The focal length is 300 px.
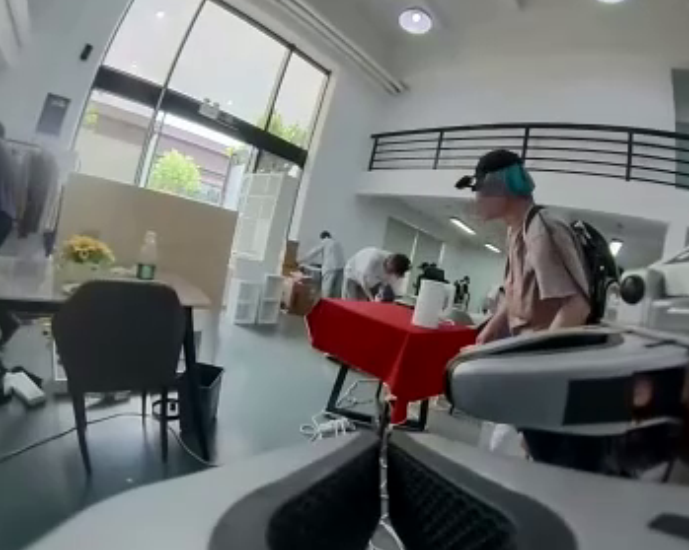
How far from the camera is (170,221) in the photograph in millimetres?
1616

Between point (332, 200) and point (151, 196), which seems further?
point (332, 200)

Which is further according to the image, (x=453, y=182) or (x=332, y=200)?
(x=332, y=200)

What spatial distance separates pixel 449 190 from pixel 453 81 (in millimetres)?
2189

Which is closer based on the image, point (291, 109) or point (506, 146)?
point (506, 146)

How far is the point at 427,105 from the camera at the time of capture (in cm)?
502.6

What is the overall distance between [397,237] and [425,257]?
855 mm

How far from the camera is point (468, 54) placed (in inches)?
176.01

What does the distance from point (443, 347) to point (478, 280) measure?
212.62 inches

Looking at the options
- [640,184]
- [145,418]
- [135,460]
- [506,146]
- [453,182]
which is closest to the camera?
[135,460]

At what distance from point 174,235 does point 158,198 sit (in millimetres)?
232

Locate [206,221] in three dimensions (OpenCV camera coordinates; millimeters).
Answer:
(-853, -329, 1766)

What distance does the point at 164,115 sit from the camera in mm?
3729

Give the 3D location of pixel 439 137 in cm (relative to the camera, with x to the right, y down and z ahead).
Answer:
(162.7, -246.0, 481.2)

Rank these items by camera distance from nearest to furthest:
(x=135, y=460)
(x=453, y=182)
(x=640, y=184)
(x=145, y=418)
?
(x=135, y=460) → (x=145, y=418) → (x=640, y=184) → (x=453, y=182)

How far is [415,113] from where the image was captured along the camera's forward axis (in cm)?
519.3

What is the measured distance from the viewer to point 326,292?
16.897ft

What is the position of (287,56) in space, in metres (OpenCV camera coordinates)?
(-1.074, -3.829, 4.566)

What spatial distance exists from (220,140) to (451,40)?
4.70 meters

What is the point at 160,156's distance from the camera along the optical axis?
12.682 ft

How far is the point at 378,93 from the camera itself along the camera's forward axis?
5683 millimetres

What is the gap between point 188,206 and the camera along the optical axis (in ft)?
5.49

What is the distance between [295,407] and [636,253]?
5704 mm
